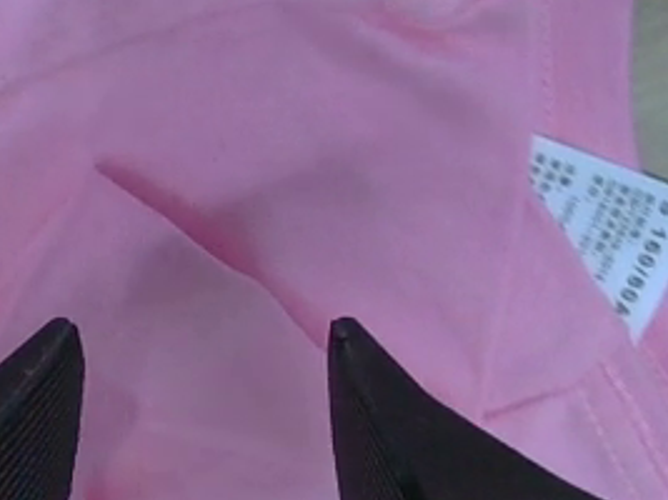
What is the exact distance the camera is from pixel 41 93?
16.4 centimetres

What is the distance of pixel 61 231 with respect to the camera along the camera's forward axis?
177 mm

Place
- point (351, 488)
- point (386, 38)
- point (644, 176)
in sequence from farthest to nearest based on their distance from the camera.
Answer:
point (644, 176), point (386, 38), point (351, 488)

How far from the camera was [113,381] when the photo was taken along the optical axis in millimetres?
189

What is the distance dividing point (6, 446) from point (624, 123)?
0.124 m

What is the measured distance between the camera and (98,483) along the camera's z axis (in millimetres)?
191

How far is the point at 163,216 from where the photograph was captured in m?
0.177

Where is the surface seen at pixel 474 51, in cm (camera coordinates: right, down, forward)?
(2.3, -3.3, 16.4)

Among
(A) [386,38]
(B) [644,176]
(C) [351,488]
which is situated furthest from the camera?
(B) [644,176]

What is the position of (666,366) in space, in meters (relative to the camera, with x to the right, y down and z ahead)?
(0.062, 0.022, 0.193)

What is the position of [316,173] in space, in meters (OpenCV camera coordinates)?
(-0.003, -0.014, 0.174)

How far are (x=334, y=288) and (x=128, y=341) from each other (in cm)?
4.1

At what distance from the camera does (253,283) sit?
0.186 m

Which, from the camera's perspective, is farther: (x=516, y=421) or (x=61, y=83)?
(x=516, y=421)

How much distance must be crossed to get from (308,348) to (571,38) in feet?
0.242

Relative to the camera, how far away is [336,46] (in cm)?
16.2

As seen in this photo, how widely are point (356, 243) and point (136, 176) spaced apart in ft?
0.137

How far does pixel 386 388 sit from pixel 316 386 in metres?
0.079

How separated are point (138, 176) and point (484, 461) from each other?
99 mm

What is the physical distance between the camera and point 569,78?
0.176m

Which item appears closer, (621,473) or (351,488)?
(351,488)

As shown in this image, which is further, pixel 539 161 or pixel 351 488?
pixel 539 161

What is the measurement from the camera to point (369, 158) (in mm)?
173
